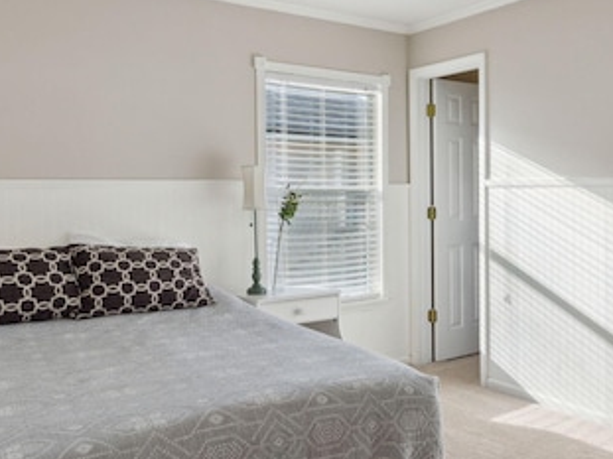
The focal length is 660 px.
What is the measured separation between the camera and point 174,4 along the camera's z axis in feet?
13.0

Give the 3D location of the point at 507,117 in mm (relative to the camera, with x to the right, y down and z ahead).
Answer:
(1267, -707, 3963)

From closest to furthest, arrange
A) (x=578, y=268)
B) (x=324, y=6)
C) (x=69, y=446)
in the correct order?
1. (x=69, y=446)
2. (x=578, y=268)
3. (x=324, y=6)

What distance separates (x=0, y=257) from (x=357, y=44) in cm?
263

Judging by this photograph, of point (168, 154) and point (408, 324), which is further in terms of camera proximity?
point (408, 324)

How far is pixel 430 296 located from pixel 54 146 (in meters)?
2.72

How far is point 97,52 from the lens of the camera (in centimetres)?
379

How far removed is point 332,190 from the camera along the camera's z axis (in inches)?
180

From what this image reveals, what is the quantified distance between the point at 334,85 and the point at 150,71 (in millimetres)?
1241

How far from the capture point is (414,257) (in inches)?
191

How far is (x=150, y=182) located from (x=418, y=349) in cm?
228

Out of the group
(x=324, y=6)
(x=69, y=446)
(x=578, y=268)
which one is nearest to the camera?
(x=69, y=446)

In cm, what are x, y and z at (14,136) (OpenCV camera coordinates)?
(-149, -50, 365)

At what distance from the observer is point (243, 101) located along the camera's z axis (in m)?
4.21

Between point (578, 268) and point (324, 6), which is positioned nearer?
point (578, 268)

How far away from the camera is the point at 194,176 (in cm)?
410

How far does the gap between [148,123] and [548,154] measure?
7.71ft

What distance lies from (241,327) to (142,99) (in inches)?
67.4

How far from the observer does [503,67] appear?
13.0 feet

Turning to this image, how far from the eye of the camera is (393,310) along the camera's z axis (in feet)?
15.8

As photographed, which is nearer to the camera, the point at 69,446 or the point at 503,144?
the point at 69,446

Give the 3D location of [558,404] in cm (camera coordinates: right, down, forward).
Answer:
(148, 102, 377)

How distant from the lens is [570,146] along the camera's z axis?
3.56 meters
